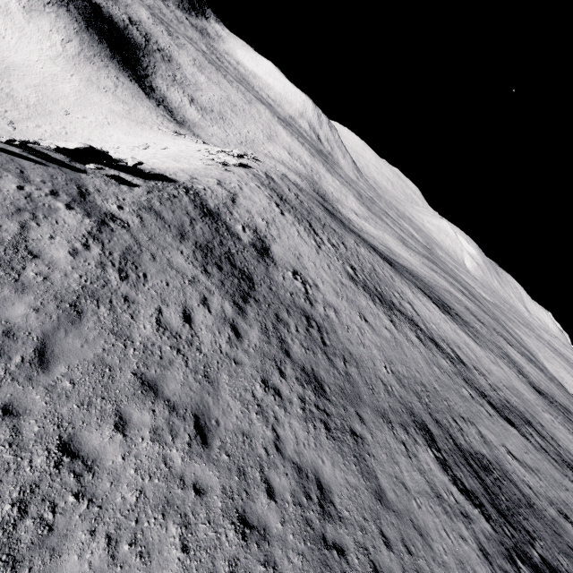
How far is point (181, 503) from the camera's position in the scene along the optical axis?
241 inches

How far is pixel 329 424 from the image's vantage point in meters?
10.7

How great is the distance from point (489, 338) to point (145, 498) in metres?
59.6

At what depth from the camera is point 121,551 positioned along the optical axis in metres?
5.09

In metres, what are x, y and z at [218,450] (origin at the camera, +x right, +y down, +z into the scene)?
(-1.75, 4.26, 7.43)

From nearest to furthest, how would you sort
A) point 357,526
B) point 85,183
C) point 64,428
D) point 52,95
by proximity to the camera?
1. point 64,428
2. point 357,526
3. point 85,183
4. point 52,95

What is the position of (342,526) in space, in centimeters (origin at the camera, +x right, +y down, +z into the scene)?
(156, 669, 797)

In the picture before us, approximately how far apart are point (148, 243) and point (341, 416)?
10.5 m

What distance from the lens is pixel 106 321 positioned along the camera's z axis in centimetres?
817

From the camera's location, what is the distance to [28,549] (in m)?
4.51

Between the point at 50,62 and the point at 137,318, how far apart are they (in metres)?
74.0

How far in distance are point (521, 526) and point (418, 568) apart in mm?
8580

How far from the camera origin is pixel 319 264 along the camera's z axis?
22906mm

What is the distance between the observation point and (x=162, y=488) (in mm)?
6113

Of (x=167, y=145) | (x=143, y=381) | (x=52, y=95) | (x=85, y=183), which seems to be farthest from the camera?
(x=52, y=95)

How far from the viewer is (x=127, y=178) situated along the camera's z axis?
51.1ft

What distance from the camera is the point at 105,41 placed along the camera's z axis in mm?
65938

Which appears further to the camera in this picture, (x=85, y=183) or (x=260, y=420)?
(x=85, y=183)

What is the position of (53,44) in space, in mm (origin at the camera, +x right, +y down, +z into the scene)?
(-45104, -46836, 55406)

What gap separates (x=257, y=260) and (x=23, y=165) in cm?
1073

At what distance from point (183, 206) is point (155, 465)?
1309 centimetres

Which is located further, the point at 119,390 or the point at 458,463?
the point at 458,463

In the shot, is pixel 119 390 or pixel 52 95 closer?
pixel 119 390
